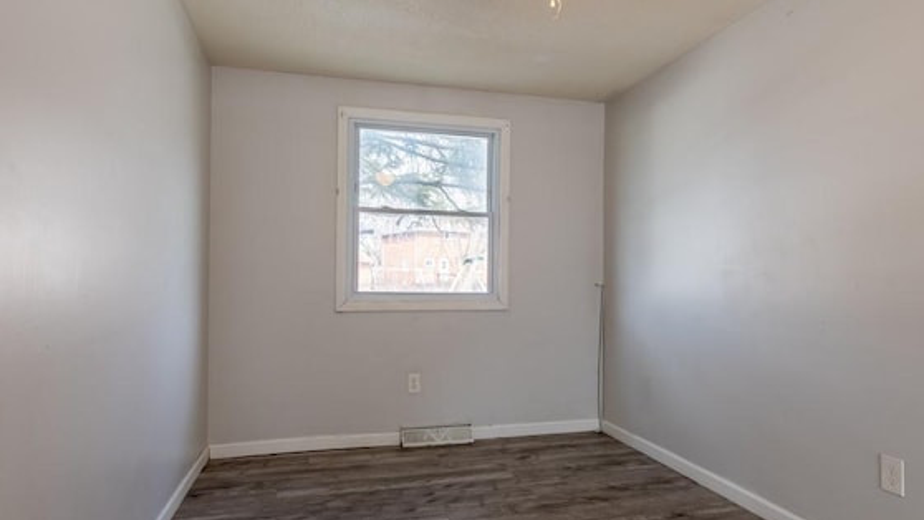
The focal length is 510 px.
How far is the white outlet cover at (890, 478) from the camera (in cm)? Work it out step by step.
Edges: (892, 455), (892, 495)
Actual span ≈ 13.9 cm
Span in the image = 495 - 455 = 40 px
Distance = focal length · actual span / span in the image = 510 · 13.9 / 40 = 177.2 cm
